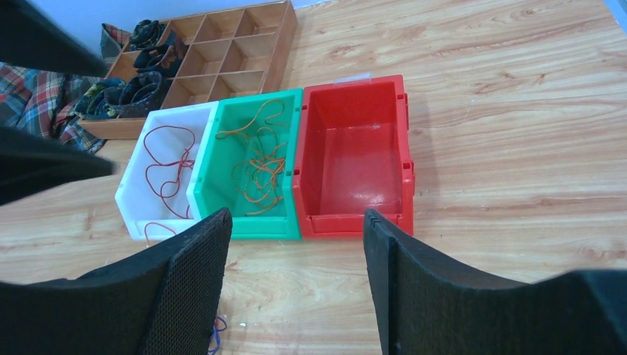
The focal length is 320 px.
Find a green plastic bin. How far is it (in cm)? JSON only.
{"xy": [273, 225], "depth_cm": 36.3}
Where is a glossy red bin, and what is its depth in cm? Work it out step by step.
Pixel: (353, 164)
Edges: (349, 82), (355, 237)
Span in pixels = √((355 - 349)² + (237 - 82)²) = 155 px
Real span ≈ 18.1 cm
Depth = focal length · real span / span in pixels = 320 · 18.1 / 155 = 37.4 cm
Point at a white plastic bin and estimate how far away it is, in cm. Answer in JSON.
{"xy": [142, 207], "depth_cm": 43.4}
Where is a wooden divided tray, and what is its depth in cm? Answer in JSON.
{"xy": [238, 38], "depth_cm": 54.6}
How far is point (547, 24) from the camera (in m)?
0.435
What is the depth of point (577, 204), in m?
0.319
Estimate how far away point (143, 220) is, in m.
0.435
